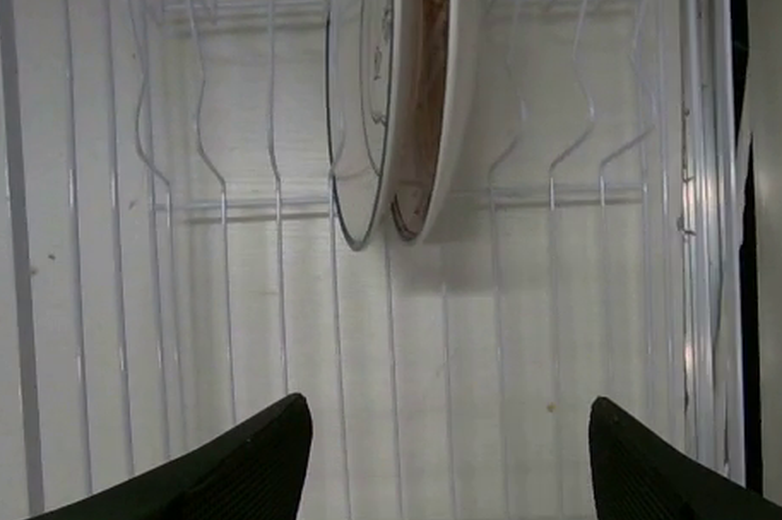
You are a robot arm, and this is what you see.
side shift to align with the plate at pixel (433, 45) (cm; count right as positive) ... -1
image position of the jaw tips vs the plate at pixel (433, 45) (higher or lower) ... lower
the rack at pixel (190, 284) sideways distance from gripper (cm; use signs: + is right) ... -17
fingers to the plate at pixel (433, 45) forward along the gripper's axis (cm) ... 14
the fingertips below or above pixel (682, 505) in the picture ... above
